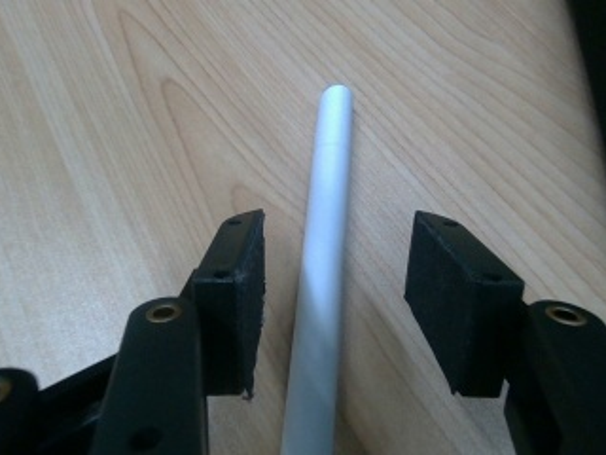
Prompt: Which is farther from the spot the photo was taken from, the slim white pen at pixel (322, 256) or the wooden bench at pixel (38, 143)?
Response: wooden bench

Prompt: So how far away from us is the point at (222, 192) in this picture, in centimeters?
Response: 13.8

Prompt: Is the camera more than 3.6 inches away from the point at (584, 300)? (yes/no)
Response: Yes.

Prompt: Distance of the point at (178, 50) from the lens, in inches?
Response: 6.7

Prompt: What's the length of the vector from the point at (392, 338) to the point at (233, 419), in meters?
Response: 0.049

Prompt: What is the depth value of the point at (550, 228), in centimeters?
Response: 13.6

